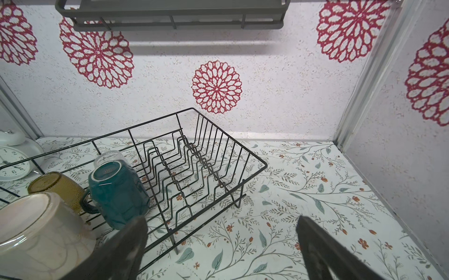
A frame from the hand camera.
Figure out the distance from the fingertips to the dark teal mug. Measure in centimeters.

About 26.3 cm.

